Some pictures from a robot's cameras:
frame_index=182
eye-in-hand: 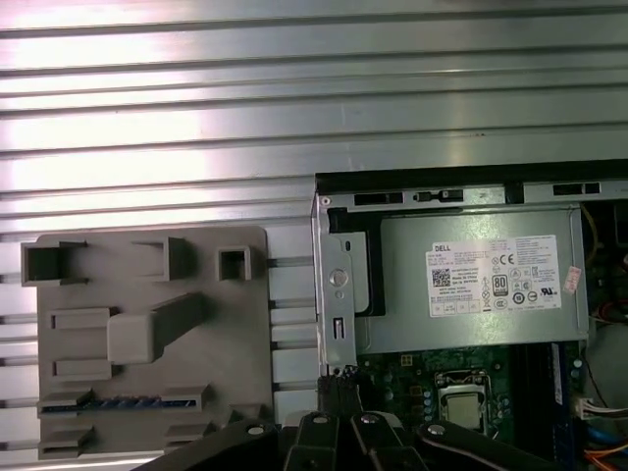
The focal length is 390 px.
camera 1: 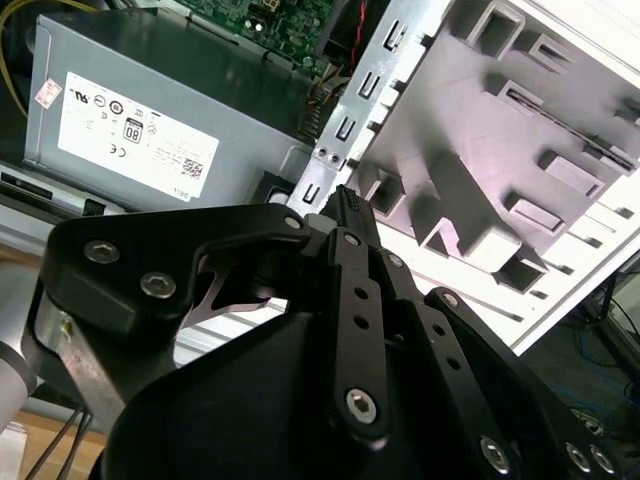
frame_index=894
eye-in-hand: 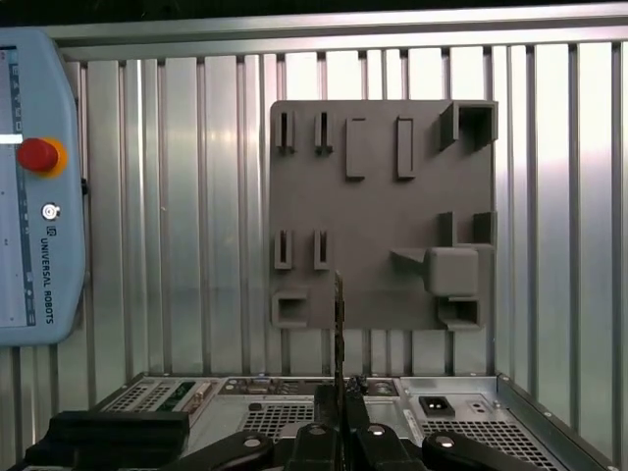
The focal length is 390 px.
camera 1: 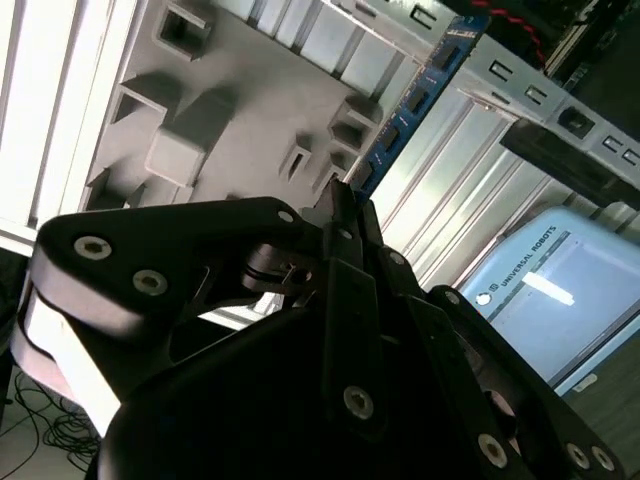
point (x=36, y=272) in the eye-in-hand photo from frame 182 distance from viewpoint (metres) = 0.34
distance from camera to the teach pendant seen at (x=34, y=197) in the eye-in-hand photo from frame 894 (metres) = 0.35
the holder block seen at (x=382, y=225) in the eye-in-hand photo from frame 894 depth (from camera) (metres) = 0.37
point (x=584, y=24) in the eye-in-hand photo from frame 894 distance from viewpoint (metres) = 0.36
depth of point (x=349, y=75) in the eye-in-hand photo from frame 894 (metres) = 0.37
